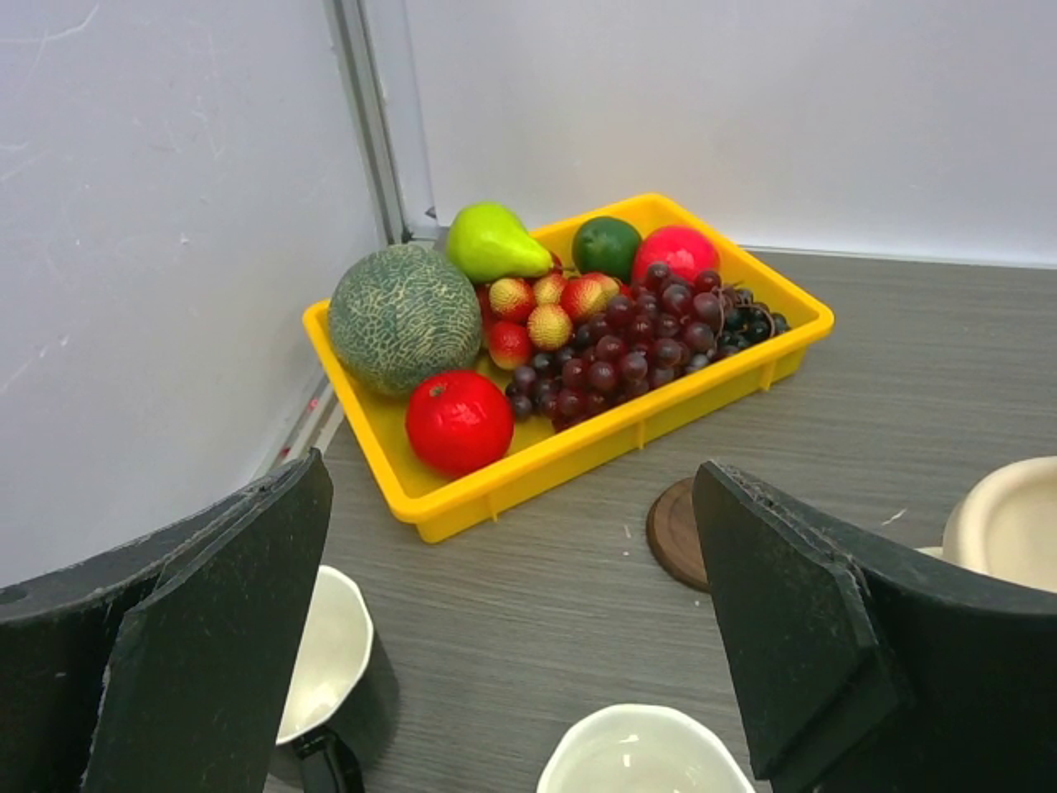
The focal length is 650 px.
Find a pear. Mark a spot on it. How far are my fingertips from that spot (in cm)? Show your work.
Where the fingertips would meet: pixel (515, 479), depth ≈ 14.9 cm
Pear: pixel (489, 243), depth ≈ 51.7 cm
Forward = object depth − fingertip depth = 51.7 − 14.9 = 36.8 cm
Right of the fingertips ≈ -2.9 cm
Down from the fingertips ≈ -14.3 cm
Straight-line distance = √(forward² + right² + down²) = √(36.8² + (-2.9)² + (-14.3)²) = 39.6 cm
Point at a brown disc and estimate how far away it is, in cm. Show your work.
Location: (673, 541)
Edge pixels: (667, 489), (681, 583)
Span in the image = √((681 − 667)² + (583 − 489)²) = 95 px
True span ≈ 6.6 cm
Depth = focal length × true span / span in the image = 650 × 6.6 / 95 = 45.2 cm
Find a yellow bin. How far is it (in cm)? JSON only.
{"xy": [540, 461], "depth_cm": 42.8}
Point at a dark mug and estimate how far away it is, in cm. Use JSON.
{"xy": [342, 701], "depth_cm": 27.5}
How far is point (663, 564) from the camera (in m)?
0.423
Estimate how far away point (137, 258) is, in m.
0.402
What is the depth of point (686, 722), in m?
0.254
